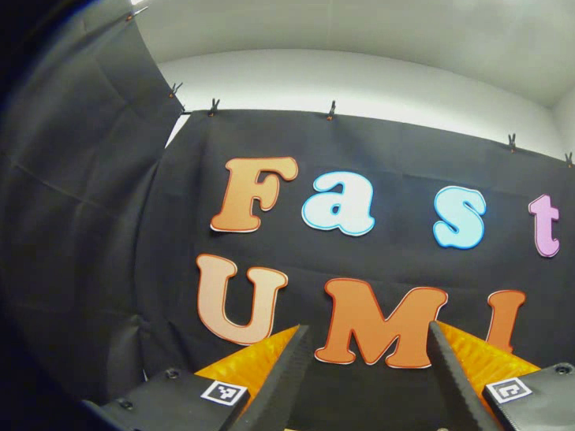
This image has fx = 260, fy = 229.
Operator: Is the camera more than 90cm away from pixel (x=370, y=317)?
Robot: No
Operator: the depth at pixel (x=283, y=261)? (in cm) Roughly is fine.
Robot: About 57cm
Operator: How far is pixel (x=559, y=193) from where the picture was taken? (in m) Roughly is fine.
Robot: About 0.37m
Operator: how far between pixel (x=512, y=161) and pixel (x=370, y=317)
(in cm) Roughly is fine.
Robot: About 63cm
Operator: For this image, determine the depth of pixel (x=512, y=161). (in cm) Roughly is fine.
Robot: About 48cm
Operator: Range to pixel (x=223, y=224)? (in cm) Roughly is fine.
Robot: About 64cm
